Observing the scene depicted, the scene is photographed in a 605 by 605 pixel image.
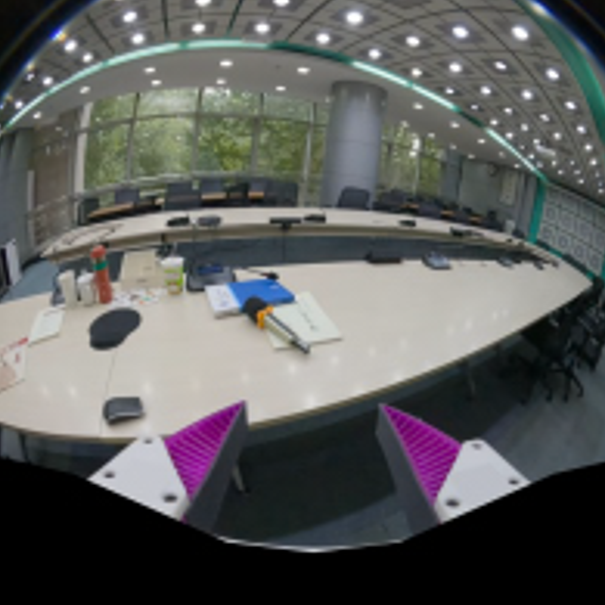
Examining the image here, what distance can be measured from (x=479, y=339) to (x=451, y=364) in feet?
0.752

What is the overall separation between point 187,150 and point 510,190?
954.6cm

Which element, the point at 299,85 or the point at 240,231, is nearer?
the point at 240,231

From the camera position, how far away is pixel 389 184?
22.508 ft

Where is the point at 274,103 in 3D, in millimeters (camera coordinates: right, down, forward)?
(-666, -4373, 4767)

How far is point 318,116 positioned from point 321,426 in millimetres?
6399

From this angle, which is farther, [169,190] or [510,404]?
[169,190]

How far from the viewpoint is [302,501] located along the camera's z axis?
968mm

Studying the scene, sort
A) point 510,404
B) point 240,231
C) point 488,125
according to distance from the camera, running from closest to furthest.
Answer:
1. point 510,404
2. point 240,231
3. point 488,125

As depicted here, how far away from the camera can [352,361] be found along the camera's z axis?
28.51 inches

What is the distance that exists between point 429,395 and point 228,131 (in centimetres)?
577.8

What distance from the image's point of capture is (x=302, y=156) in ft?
18.810

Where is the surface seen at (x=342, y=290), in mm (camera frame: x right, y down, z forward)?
(170, -53, 1140)

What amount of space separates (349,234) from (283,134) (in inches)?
168.45

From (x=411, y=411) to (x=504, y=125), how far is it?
5.970 metres

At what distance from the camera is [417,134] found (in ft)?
20.963

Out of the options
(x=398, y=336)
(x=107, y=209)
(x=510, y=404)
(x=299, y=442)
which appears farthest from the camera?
(x=107, y=209)

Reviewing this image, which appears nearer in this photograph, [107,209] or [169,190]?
[107,209]

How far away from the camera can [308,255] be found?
305.0 cm

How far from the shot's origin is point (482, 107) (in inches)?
120.99

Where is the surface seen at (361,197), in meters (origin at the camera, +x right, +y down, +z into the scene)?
(0.868, -1.581, 3.783)

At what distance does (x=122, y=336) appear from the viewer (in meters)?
0.696

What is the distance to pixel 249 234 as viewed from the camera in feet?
7.056
